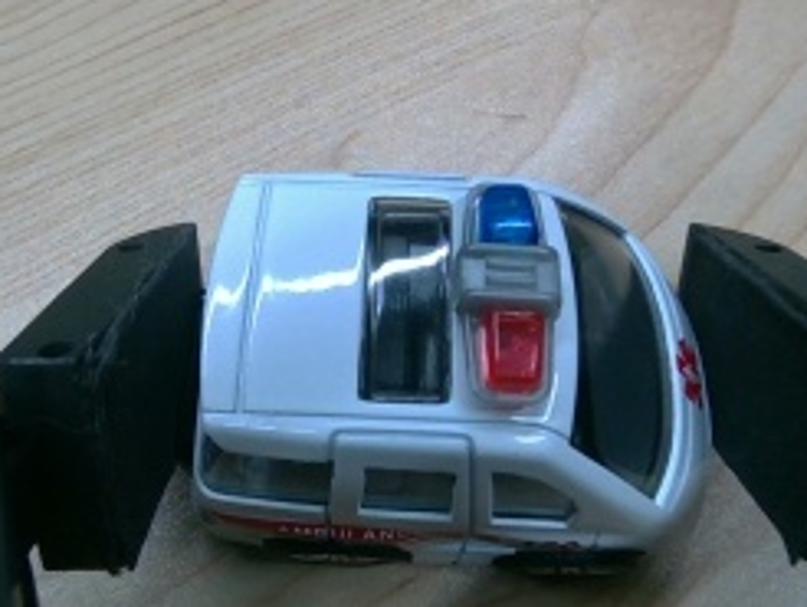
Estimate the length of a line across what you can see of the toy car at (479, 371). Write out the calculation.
Actual span ≈ 5.8 cm
Endpoints: (202, 359), (700, 382)
Apparent span = sqrt((700 - 202)^2 + (382 - 359)^2) = 499 px
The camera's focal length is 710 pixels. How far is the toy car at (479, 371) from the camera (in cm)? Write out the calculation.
Depth = focal length * actual span / apparent span = 710 * 5.8 / 499 = 8.3 cm
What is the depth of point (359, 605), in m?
0.09
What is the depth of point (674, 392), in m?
0.08
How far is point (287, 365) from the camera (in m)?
0.08
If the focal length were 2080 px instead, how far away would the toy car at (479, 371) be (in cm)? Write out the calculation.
Depth = focal length * actual span / apparent span = 2080 * 5.8 / 499 = 24.2 cm
